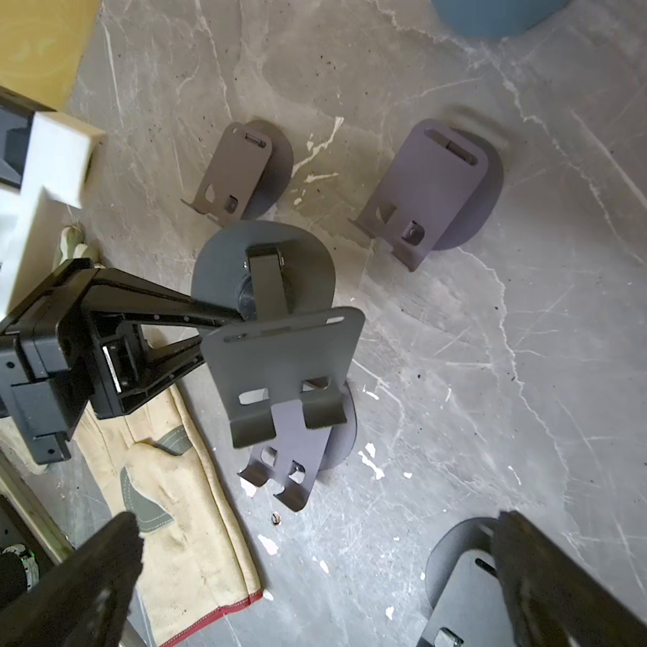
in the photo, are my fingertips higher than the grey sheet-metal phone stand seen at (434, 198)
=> No.
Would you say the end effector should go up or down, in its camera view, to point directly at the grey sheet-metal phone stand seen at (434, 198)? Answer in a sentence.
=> In the camera picture, the vertical way to aim at the grey sheet-metal phone stand seen at (434, 198) is up.
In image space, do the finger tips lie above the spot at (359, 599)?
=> Yes.
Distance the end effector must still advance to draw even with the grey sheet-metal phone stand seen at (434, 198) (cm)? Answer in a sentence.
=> Along the tool axis, the grey sheet-metal phone stand seen at (434, 198) sits beyond the tool tip by 19.3 cm.
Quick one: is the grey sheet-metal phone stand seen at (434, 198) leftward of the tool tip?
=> No.
